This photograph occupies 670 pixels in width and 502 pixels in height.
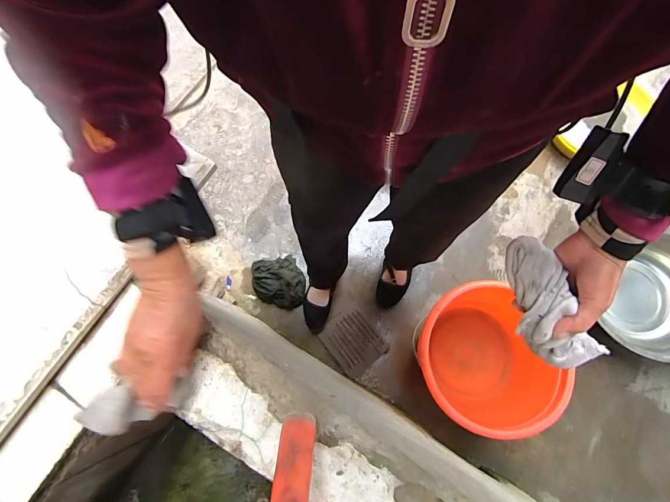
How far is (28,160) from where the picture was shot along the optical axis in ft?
2.405

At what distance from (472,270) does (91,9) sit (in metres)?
1.091

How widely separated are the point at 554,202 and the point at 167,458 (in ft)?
4.222

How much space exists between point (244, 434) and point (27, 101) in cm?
84.0

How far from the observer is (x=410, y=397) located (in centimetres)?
100.8

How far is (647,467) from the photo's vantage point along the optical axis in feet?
3.220

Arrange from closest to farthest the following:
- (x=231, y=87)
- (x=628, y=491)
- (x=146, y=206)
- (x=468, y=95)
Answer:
(x=468, y=95) → (x=146, y=206) → (x=628, y=491) → (x=231, y=87)

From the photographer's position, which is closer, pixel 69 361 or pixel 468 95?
pixel 468 95

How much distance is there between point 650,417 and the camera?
101.2 centimetres

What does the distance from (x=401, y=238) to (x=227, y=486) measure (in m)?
0.600

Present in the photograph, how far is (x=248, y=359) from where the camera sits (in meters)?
0.384

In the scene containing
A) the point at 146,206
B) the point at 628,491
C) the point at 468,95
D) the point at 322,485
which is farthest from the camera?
the point at 628,491

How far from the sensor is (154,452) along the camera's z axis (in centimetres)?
62.0

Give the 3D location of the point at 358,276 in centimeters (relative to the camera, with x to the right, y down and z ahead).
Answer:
(7.6, 8.3, 112.3)

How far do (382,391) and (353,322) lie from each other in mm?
220

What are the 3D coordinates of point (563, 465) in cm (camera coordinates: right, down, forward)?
(66.4, 62.5, 98.5)

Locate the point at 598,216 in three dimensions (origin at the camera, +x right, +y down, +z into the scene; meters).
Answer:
(0.264, -0.034, 0.341)

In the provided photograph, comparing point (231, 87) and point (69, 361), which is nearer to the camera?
point (69, 361)

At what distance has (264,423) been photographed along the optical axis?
365 millimetres

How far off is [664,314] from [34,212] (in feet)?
5.487

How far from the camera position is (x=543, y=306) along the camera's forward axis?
37.5 cm

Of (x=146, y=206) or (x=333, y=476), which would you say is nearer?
(x=146, y=206)

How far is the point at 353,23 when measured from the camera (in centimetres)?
14.1
